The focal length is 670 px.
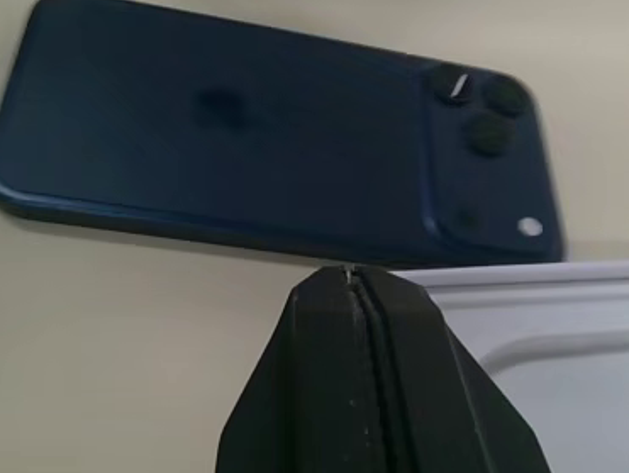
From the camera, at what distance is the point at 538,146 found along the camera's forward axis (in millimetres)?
211

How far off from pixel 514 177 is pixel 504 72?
0.050 meters

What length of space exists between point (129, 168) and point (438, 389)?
127 mm

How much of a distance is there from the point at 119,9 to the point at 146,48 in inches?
0.66

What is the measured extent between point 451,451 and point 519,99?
177 mm

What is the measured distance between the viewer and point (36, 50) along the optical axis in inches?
7.29

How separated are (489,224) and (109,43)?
121 mm

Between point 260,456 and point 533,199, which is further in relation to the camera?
point 533,199

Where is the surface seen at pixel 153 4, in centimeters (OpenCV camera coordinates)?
(-4.9, -7.1, 20.3)

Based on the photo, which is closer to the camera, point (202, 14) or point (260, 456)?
point (260, 456)

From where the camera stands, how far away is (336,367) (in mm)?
69

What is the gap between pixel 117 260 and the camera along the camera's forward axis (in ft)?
0.542

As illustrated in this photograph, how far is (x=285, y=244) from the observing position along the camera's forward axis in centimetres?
17.5

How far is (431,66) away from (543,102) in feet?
0.140

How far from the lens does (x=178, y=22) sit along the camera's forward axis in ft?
0.658

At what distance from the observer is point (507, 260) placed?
18.6 centimetres

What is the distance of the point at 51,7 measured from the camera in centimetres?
19.4

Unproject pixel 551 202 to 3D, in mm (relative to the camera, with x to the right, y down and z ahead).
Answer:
(70, -10, 201)

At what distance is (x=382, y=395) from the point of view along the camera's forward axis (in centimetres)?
6.6

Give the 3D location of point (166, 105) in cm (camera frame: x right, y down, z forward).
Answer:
(-4.1, -3.6, 18.6)

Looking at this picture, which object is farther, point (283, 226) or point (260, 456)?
point (283, 226)
